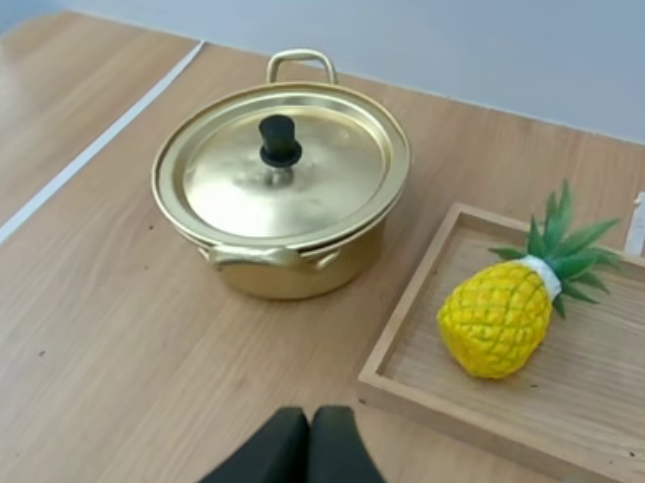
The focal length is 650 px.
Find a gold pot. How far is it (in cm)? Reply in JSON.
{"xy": [283, 178], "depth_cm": 41.5}
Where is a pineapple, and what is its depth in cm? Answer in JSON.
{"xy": [495, 316], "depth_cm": 35.6}
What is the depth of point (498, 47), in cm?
53.8
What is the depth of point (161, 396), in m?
0.401
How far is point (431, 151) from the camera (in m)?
0.545
